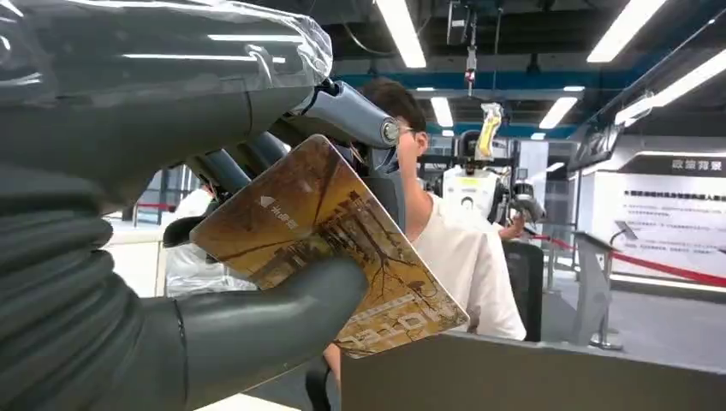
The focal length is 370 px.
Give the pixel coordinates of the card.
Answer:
[330, 241]

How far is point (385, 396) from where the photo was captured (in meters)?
0.260
